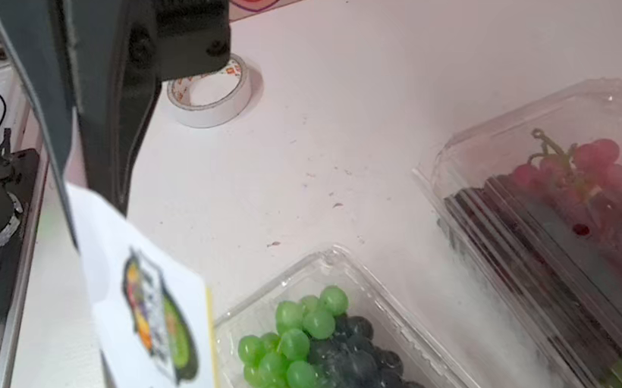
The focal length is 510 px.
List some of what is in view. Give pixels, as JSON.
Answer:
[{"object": "tape roll", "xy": [212, 93]}]

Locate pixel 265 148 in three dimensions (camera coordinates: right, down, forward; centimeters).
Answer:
(-5.1, -4.3, 51.5)

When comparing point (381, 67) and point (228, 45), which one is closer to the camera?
point (228, 45)

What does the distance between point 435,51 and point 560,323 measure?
306mm

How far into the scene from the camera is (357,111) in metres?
0.532

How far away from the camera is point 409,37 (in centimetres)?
59.0

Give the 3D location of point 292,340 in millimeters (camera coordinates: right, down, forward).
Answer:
(-16, 88, 340)

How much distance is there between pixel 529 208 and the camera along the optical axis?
0.377 m

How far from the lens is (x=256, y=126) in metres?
0.533

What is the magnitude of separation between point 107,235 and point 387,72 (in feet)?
1.660

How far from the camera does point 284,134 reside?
1.718 feet

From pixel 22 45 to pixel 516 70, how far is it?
507mm

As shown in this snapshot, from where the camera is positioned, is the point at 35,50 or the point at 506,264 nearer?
the point at 35,50

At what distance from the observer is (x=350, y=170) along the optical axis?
1.597 ft

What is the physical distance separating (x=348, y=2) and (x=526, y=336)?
41.1cm

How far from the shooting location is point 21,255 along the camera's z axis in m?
0.461

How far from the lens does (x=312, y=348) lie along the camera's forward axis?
0.346 meters

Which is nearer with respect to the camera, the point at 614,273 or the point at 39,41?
the point at 39,41
